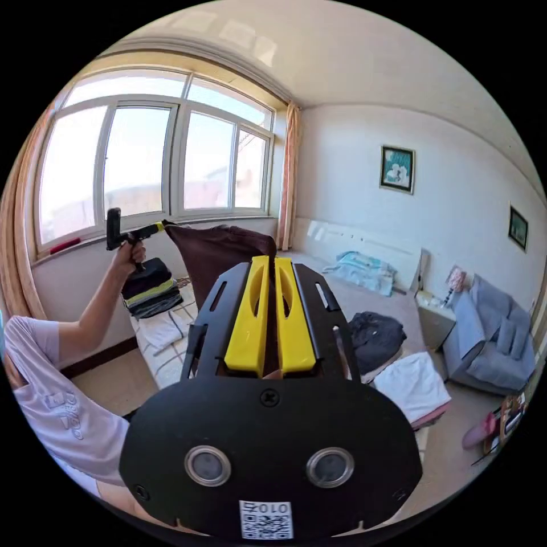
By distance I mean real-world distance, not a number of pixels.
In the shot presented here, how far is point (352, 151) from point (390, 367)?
2.072m

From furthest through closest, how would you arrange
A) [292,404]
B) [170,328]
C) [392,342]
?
[170,328], [392,342], [292,404]

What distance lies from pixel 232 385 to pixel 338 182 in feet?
6.921

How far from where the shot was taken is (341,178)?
1.570 meters

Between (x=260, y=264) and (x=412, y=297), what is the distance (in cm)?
182.9

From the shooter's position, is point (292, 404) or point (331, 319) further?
point (331, 319)

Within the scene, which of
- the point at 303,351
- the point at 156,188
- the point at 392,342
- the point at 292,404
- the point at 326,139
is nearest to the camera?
the point at 292,404

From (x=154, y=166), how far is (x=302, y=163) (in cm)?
172.4

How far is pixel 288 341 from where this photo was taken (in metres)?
0.068

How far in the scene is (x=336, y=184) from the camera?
5.352 ft

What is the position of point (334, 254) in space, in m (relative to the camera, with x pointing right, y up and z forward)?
(0.742, 0.321, 1.895)

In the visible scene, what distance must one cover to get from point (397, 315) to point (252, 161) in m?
2.201

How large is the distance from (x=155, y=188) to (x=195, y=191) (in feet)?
1.232

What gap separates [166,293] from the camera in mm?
826

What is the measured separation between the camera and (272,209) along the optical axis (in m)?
2.034

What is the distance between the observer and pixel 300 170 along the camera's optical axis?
182.1cm

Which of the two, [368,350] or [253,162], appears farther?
[253,162]

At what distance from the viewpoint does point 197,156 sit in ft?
3.652

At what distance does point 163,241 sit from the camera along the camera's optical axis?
1.035 meters

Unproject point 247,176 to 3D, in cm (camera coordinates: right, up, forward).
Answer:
(-32.9, 123.9, 166.6)

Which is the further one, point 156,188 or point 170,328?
point 156,188

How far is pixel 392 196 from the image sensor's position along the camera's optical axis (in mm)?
1301

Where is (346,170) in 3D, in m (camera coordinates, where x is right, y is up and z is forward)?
(0.828, 1.280, 1.498)
